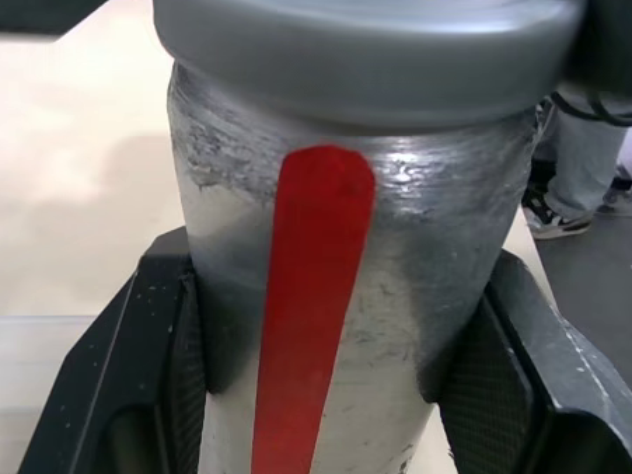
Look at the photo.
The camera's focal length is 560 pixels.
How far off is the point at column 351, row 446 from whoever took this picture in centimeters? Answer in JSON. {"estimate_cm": 8.3}
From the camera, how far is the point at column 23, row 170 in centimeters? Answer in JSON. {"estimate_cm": 33.6}
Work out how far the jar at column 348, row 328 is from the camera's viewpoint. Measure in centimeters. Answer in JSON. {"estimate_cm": 6.6}
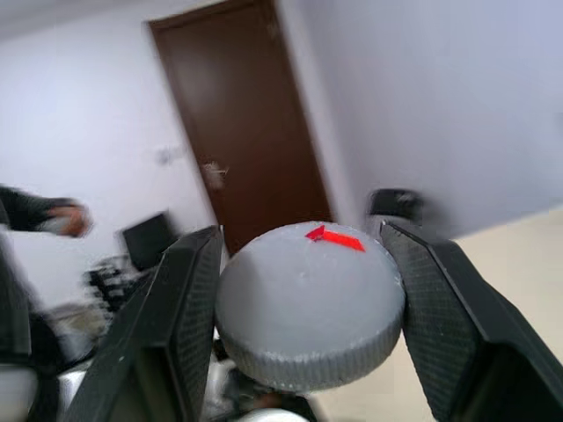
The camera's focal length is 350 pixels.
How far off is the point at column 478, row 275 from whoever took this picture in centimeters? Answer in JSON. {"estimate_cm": 6.8}
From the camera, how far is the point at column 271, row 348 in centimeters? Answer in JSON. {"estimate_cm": 7.4}
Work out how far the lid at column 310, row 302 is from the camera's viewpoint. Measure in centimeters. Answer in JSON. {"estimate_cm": 8.1}
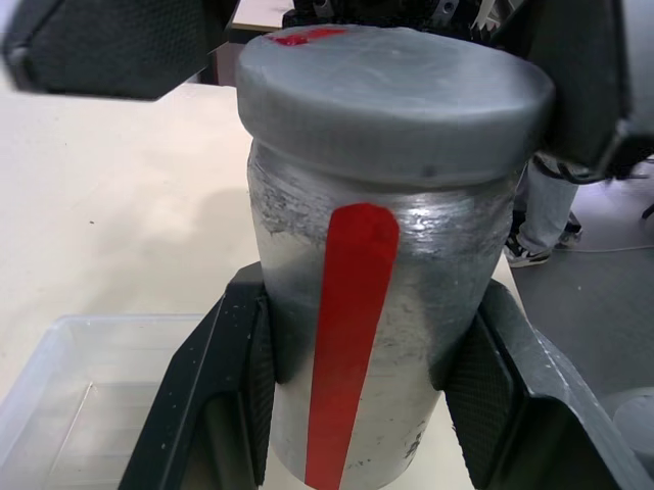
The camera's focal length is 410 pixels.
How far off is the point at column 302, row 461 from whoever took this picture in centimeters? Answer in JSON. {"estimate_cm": 9.3}
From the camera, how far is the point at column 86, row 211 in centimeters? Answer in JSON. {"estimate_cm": 34.4}
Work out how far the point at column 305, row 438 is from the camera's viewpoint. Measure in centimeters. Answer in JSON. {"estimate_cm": 8.7}
